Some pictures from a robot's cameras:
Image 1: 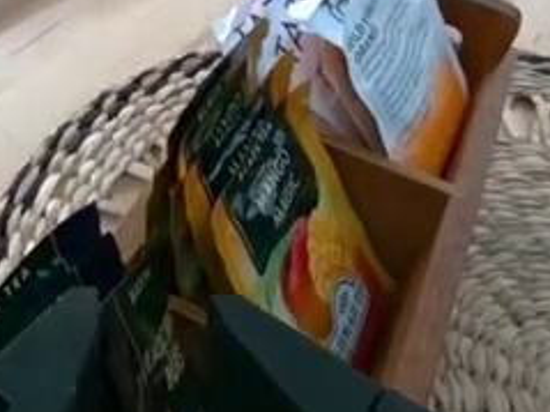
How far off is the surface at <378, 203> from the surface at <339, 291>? Around 28 millimetres, point to point.
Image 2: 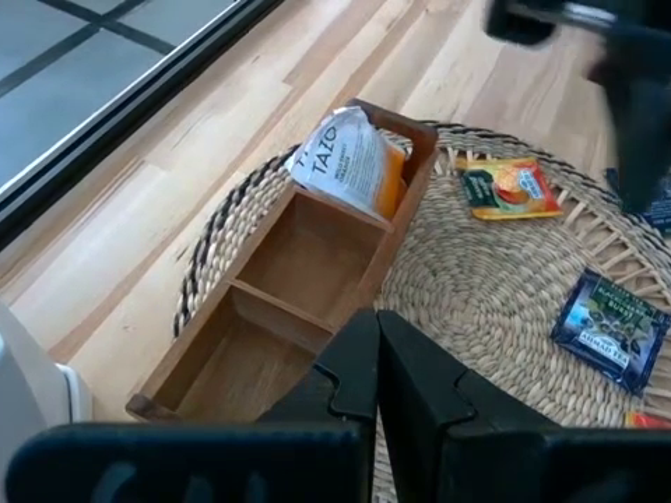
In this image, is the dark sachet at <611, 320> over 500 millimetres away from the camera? nope
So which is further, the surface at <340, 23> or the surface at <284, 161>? Probably the surface at <340, 23>.
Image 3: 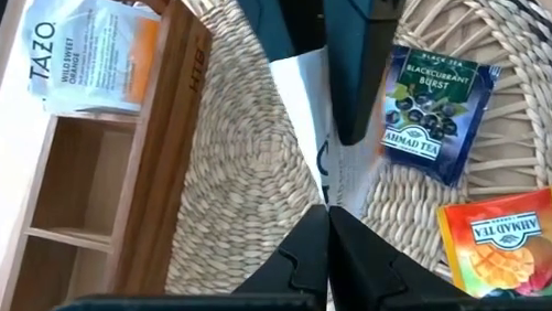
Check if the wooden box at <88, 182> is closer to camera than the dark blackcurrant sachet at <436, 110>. nope
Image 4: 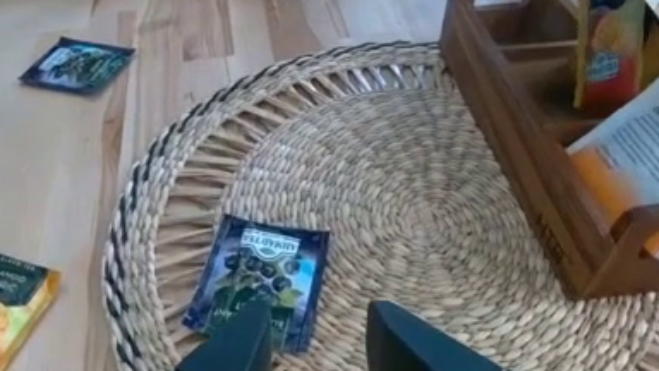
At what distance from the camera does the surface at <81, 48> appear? Estimated at 474 millimetres.
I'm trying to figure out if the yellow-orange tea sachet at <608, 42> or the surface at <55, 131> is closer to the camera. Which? The yellow-orange tea sachet at <608, 42> is the nearer one.
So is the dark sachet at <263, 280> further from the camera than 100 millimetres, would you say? yep
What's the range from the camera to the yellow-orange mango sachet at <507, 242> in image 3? Around 175 millimetres.
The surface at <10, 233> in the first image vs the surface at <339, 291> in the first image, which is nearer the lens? Pretty sure it's the surface at <339, 291> in the first image.
